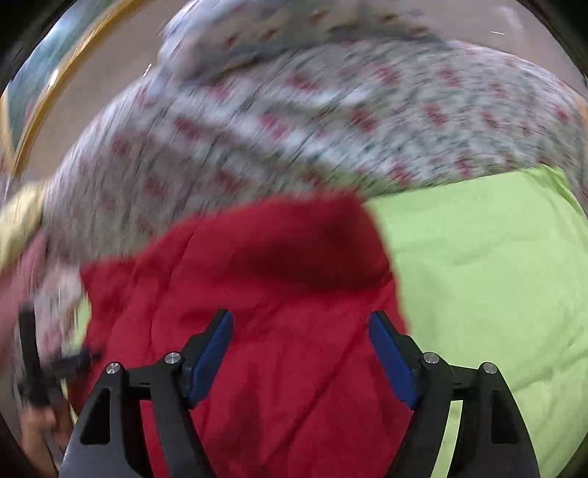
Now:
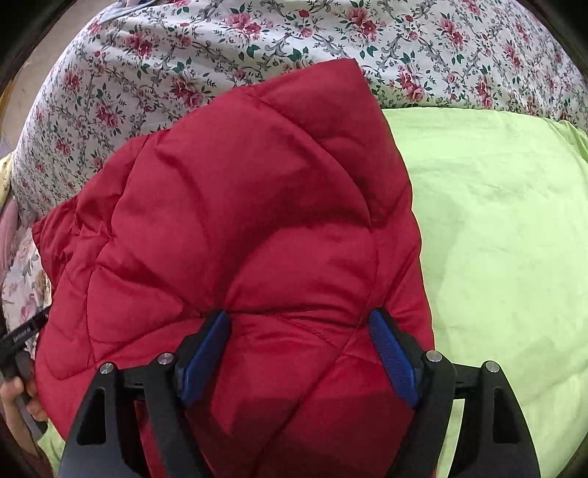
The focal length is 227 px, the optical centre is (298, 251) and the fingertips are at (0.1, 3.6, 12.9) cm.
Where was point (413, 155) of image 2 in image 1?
[400, 236]
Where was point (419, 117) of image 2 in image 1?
[406, 202]
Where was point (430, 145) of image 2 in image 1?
[414, 225]
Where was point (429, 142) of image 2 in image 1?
[413, 222]
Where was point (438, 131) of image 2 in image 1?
[421, 211]
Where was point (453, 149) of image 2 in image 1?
[432, 226]
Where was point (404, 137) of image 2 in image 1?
[394, 221]
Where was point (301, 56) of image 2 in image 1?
[317, 159]
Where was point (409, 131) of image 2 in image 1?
[397, 215]
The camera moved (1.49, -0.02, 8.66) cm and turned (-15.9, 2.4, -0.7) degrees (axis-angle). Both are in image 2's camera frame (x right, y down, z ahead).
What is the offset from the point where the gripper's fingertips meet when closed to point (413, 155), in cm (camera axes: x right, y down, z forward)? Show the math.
Same point in image 1: (400, 236)
Lens distortion: too large to triangulate
Estimated depth ≈ 19.1 cm
Right of the camera ≈ 11.5 cm
Down from the camera ≈ -9.6 cm
From the fingertips = (right, down, depth) − fingertips = (11.5, -9.6, 19.1) − (0.1, 3.6, 12.9) = (11.4, -13.2, 6.2) cm
Between the fingers? no
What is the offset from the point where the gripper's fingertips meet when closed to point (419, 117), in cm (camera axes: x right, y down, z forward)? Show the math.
Same point in image 1: (406, 202)
Lens distortion: too large to triangulate
Estimated depth ≈ 21.8 cm
Right of the camera ≈ 15.2 cm
Down from the camera ≈ -16.8 cm
From the fingertips = (right, down, depth) − fingertips = (15.2, -16.8, 21.8) − (0.1, 3.6, 12.9) = (15.1, -20.4, 8.9) cm
Between the fingers? no
